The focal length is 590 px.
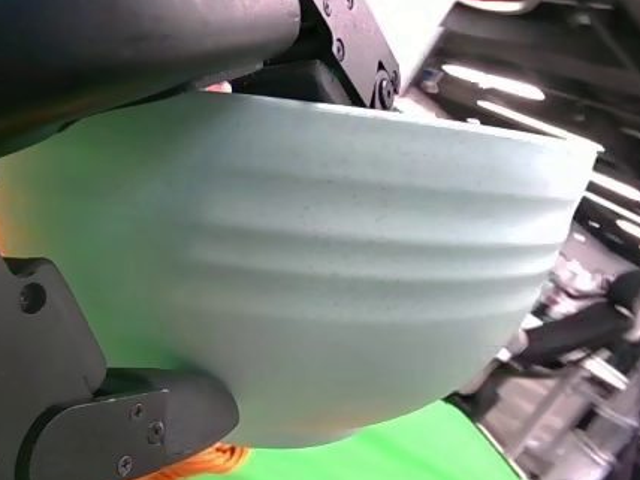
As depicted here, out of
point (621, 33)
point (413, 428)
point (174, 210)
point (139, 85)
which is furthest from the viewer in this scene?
point (621, 33)

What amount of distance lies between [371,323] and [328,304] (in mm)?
13

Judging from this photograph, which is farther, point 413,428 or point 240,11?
point 413,428

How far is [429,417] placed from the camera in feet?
2.505

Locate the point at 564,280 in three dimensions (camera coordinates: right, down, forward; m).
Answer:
(0.951, 0.156, 2.304)

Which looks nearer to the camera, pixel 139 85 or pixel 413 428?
pixel 139 85

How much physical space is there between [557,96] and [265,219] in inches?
238.82

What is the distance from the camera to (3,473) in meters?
0.095

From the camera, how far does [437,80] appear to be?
576.9cm

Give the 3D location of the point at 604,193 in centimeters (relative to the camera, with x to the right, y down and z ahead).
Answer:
(271.4, -44.3, 558.7)

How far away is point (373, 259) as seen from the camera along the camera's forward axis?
0.132 m

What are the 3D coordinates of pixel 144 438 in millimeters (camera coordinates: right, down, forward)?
(-35, 40, 119)

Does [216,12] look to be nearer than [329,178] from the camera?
Yes

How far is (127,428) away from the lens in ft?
0.377

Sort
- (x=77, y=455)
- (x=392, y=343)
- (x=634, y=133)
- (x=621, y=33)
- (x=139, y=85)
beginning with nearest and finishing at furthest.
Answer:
1. (x=139, y=85)
2. (x=77, y=455)
3. (x=392, y=343)
4. (x=621, y=33)
5. (x=634, y=133)

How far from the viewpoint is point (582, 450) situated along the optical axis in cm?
243.9

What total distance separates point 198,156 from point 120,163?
19 mm

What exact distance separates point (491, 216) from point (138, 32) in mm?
91

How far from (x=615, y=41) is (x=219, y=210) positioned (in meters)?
5.201

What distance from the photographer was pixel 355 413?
0.161 metres

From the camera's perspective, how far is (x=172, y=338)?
0.465 ft

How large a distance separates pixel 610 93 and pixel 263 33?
5895 mm

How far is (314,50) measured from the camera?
0.453 ft
